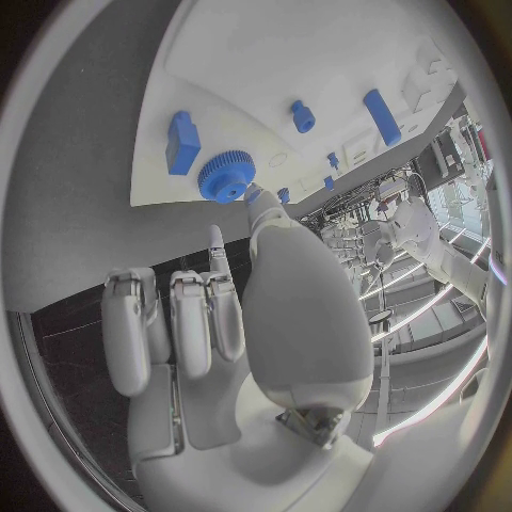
**Looking at this photo, is the small blue block at (184, 144) or the blue gear at (226, 176) farther from where the picture was taken?**
The blue gear.

**What's the physical length of the small blue block at (184, 144)?**
Approx. 1.2 inches.

